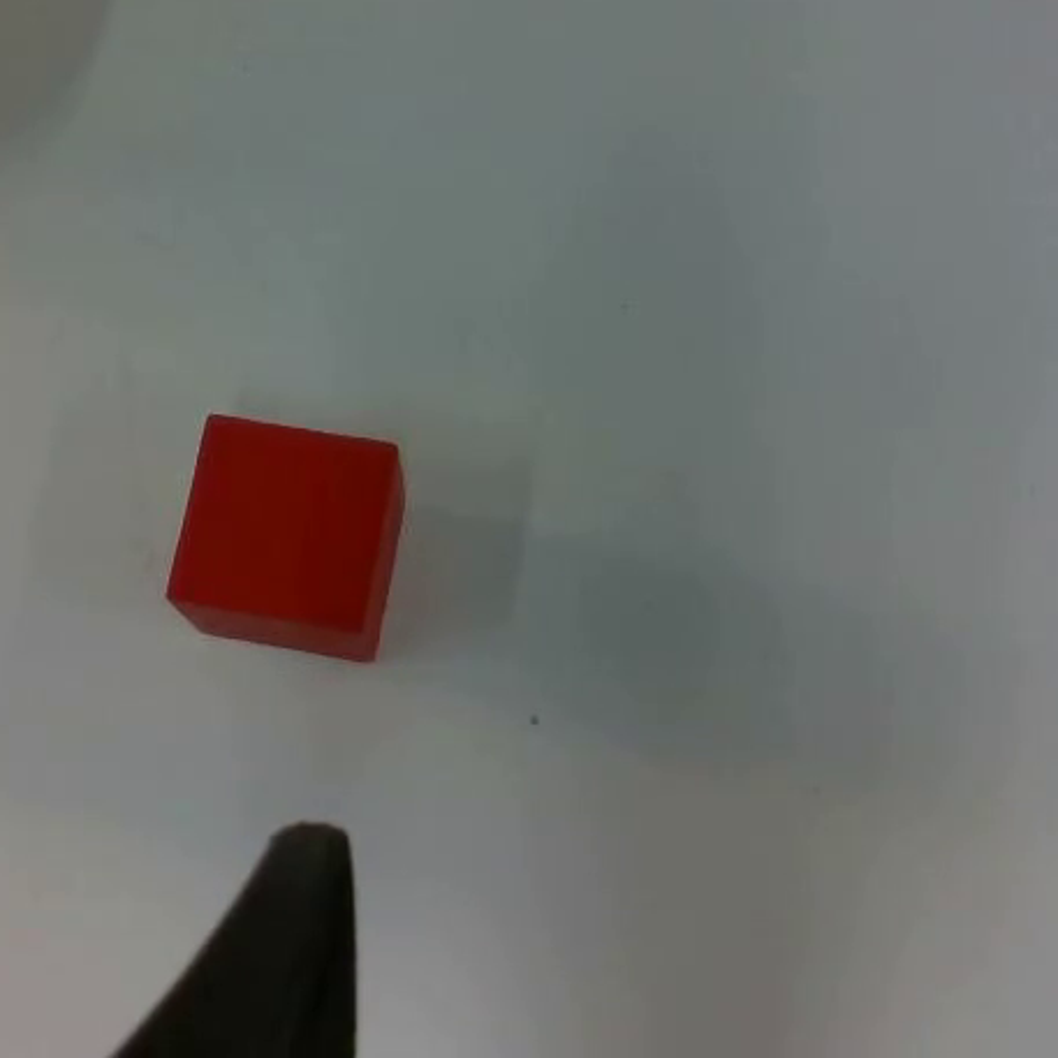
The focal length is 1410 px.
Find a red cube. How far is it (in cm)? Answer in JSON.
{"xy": [285, 554], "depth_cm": 33.4}
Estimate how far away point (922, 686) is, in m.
0.370
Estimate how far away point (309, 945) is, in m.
0.092
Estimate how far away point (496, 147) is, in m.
0.420
